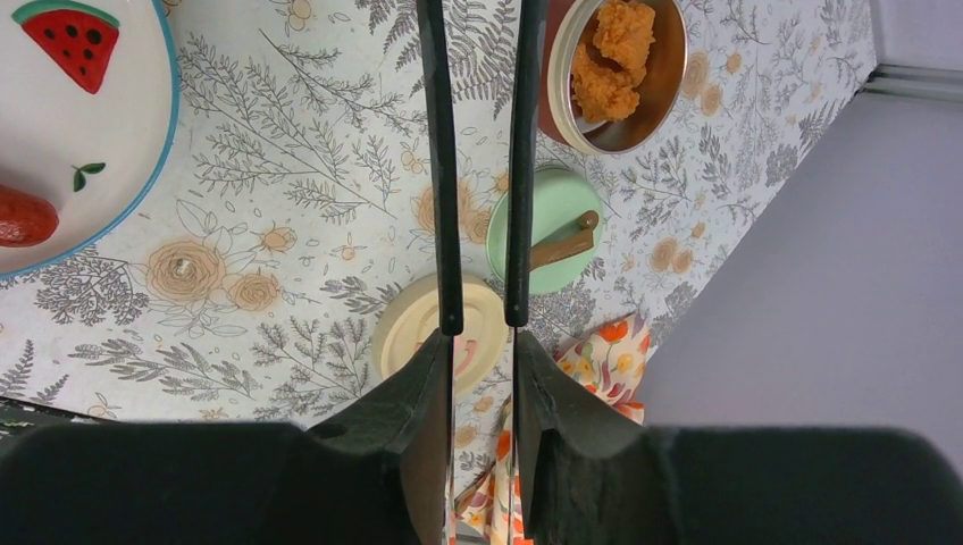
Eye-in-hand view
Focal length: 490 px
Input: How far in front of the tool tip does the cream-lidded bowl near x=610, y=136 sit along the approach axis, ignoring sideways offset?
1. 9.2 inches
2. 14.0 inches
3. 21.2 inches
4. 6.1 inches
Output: 1.
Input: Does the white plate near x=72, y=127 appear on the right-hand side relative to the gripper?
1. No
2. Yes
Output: 1.
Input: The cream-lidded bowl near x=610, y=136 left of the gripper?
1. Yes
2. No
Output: 2.
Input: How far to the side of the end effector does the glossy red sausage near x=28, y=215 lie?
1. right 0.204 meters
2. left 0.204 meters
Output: 2.
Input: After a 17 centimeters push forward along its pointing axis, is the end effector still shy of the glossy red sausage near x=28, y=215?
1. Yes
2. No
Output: 2.
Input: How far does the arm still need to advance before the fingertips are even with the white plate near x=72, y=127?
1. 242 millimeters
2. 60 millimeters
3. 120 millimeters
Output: 3.
